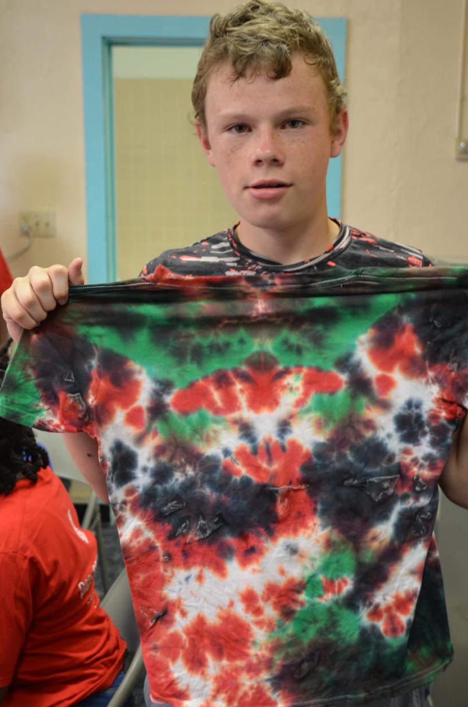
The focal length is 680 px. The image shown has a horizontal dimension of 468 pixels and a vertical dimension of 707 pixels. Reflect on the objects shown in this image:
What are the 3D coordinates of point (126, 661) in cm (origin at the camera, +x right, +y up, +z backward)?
(-24, -70, -156)

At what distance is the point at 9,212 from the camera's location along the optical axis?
353 cm

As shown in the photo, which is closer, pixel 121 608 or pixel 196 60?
pixel 121 608

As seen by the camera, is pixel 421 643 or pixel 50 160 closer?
pixel 421 643

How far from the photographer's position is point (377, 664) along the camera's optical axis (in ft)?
2.93

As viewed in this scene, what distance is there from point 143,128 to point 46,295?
10.4ft

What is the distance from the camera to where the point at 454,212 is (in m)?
3.50

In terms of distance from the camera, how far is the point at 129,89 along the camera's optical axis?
372 centimetres

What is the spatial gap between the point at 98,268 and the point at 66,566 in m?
2.38

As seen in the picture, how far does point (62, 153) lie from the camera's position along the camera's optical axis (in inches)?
137

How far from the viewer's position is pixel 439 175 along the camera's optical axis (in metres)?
3.47

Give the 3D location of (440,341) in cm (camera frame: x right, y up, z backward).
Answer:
(28, 2, -92)

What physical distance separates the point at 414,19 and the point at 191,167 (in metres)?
1.38

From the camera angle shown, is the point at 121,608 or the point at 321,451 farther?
the point at 121,608

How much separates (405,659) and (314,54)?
2.71 feet

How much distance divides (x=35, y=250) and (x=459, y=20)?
95.2 inches

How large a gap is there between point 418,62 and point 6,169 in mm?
2143

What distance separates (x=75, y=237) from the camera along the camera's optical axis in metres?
3.56

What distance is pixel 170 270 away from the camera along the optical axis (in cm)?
101

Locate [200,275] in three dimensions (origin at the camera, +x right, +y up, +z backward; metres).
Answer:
(-0.05, 0.11, -1.00)

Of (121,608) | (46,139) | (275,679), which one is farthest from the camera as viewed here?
(46,139)

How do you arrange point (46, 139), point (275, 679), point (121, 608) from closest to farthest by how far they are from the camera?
point (275, 679) < point (121, 608) < point (46, 139)

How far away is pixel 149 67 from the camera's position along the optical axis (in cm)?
361
